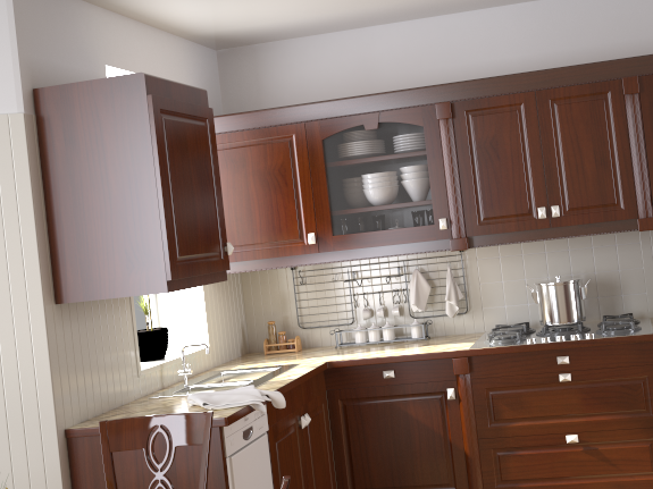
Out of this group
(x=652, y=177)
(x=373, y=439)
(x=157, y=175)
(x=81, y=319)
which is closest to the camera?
(x=157, y=175)

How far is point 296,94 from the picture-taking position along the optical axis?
17.4 ft

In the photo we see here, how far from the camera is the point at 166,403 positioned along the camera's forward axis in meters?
3.99

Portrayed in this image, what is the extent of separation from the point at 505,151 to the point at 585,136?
36cm

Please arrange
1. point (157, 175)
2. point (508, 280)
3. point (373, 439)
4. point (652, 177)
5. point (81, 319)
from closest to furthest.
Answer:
point (157, 175), point (81, 319), point (652, 177), point (373, 439), point (508, 280)

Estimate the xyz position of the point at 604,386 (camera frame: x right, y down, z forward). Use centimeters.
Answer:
(122, 62, 435)

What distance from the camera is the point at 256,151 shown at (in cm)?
489

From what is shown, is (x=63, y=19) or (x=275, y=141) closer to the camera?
(x=63, y=19)

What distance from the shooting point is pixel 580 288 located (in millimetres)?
4612

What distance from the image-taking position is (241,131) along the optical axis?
492cm

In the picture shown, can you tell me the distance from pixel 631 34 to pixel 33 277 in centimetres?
301

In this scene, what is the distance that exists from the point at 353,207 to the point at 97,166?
1483 mm

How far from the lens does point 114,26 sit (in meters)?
4.33

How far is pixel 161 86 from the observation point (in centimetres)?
368

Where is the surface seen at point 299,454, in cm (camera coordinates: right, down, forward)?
(-11, 88, 428)

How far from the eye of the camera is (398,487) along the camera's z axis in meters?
4.64

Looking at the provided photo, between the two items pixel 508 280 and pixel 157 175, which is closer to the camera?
pixel 157 175

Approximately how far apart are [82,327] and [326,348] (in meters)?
1.62

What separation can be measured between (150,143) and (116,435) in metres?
1.10

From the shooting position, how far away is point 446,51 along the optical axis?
16.6 feet

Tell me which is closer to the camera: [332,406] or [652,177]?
[652,177]

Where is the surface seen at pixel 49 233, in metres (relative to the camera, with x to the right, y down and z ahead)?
(-0.99, -0.04, 3.69)

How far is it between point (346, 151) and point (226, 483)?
1822mm
